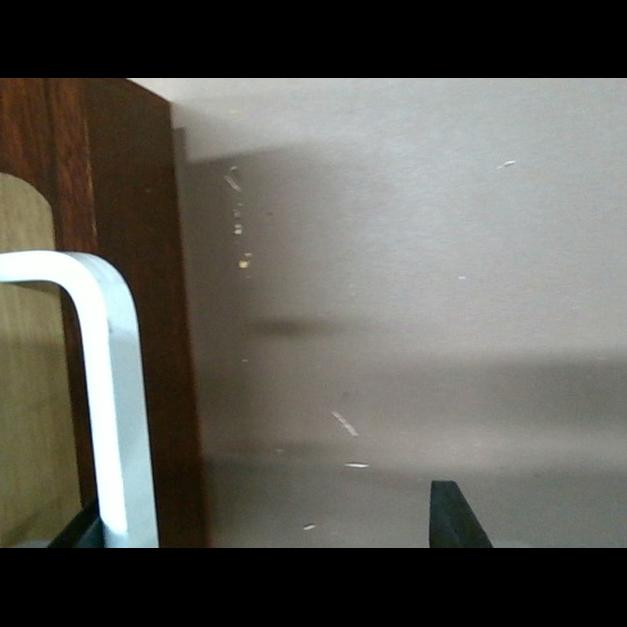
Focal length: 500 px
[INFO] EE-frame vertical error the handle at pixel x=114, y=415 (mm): 39 up
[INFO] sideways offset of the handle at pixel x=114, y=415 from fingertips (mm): 38 to the left
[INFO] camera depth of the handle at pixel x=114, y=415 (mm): 120
